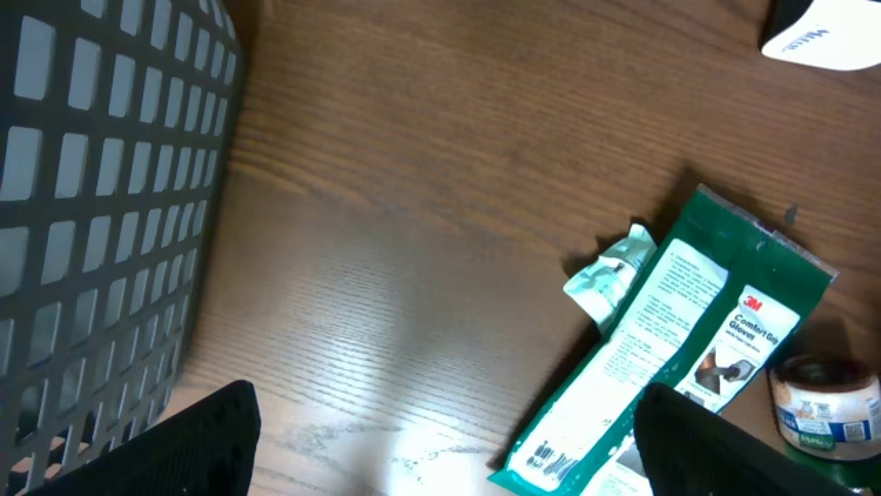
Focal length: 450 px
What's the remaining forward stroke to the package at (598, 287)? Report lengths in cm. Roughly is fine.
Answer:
24 centimetres
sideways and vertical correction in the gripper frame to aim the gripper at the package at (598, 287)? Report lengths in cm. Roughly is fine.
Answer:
right by 13 centimetres, then down by 11 centimetres
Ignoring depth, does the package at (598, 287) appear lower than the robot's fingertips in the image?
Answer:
no
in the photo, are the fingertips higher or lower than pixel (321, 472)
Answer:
higher
